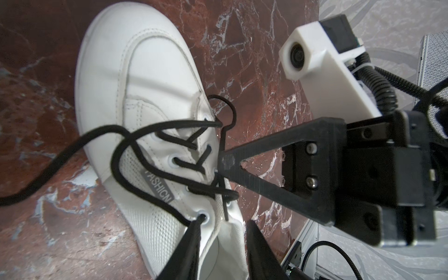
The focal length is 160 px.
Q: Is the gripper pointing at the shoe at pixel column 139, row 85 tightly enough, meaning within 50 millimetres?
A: No.
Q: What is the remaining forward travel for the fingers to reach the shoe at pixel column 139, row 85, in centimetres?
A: About 3.8 centimetres.
